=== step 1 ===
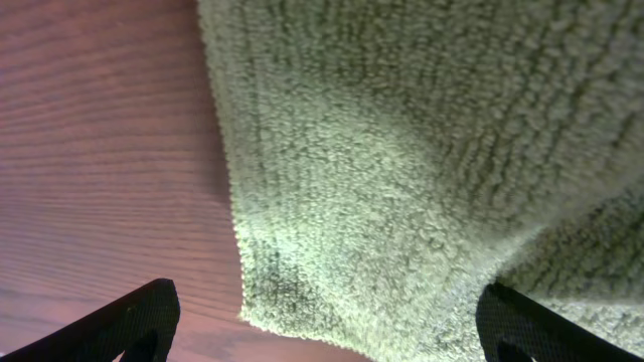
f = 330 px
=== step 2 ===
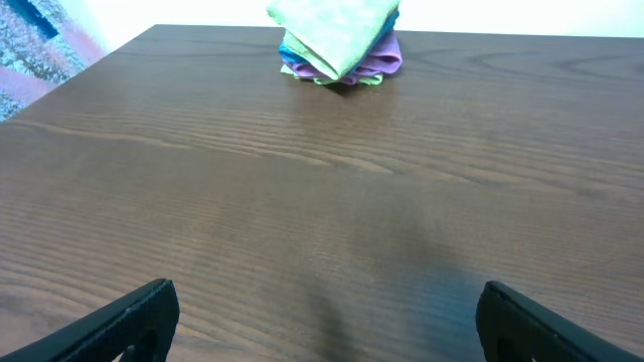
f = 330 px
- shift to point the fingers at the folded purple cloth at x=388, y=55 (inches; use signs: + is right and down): +3.3, -1.3
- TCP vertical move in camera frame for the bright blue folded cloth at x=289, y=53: up
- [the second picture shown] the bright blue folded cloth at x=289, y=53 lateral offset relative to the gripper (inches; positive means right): -1.8
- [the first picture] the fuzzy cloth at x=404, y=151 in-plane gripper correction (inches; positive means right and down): +0.8, -1.8
